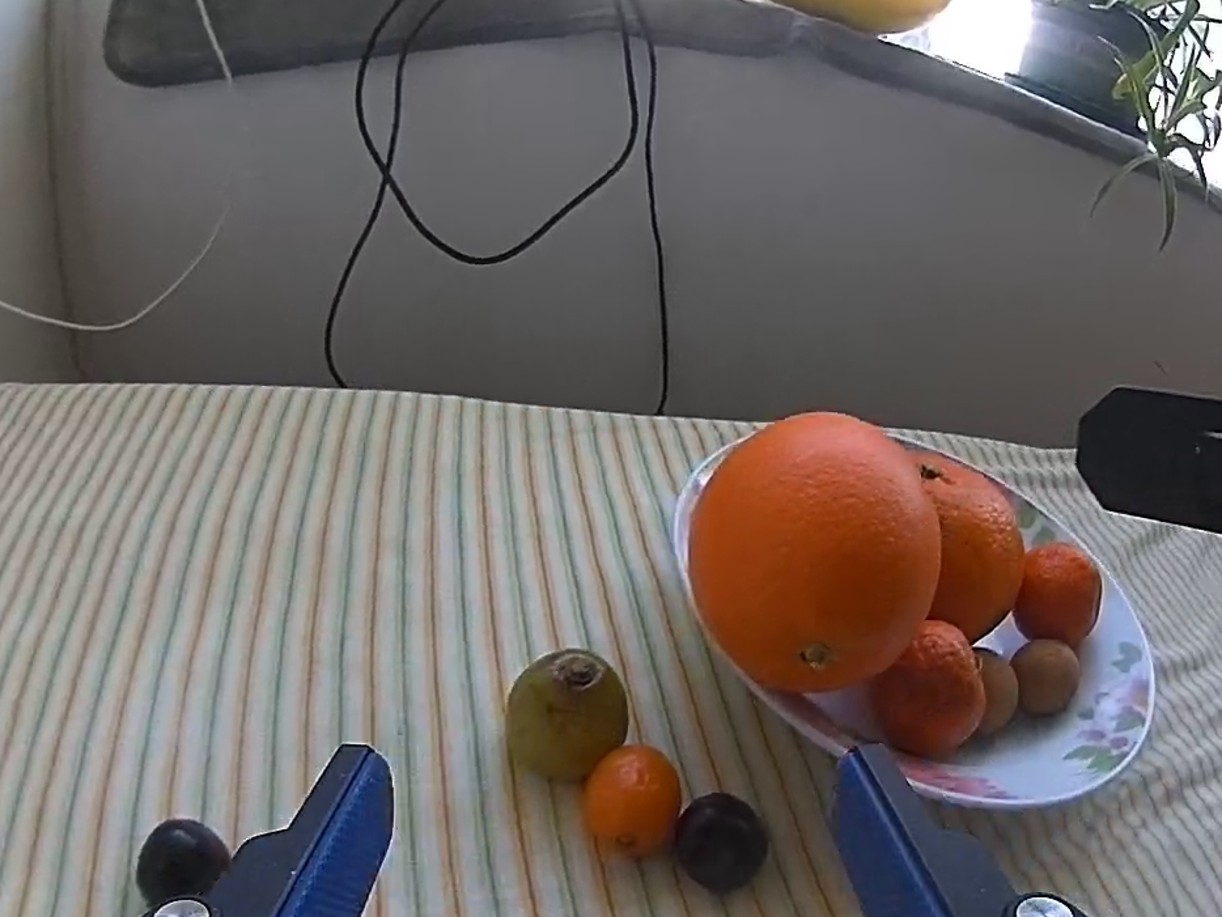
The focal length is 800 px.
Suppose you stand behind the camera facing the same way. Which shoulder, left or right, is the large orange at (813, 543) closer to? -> Right.
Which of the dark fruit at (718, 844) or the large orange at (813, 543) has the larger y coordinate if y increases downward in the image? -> The dark fruit.
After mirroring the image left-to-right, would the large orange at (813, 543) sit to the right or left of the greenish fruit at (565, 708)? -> Left.
